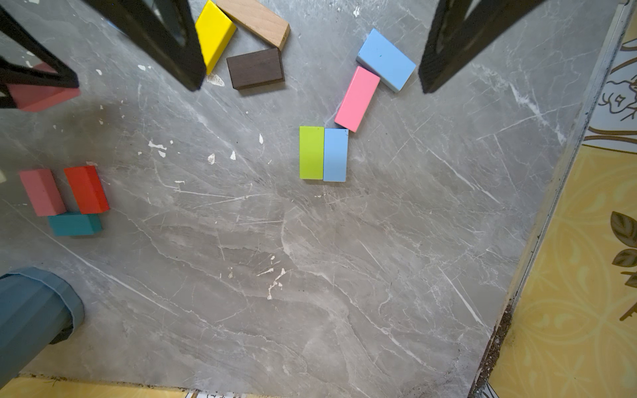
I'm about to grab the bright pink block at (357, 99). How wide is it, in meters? 0.029
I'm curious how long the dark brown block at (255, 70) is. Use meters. 0.060
